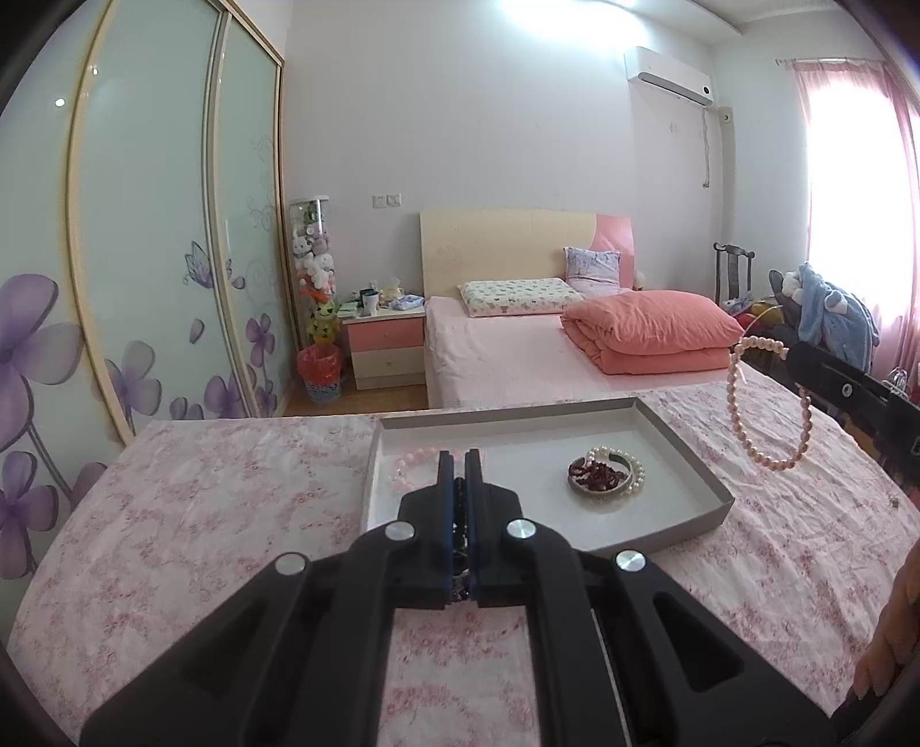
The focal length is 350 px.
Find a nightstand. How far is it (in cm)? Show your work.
Pixel: (388, 343)
Edge pixels: (383, 309), (390, 386)
Apparent size = √((390 − 383)² + (386 − 309)²) = 77 px
Real size ≈ 45.5 cm
Distance from the camera = focal length × real size ÷ apparent size = 350 × 45.5 ÷ 77 = 206.8 cm
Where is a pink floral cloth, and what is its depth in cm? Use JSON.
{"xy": [199, 504], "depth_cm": 28.6}
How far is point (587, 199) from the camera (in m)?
2.09
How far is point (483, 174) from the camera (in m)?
1.96
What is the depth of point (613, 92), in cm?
174.7
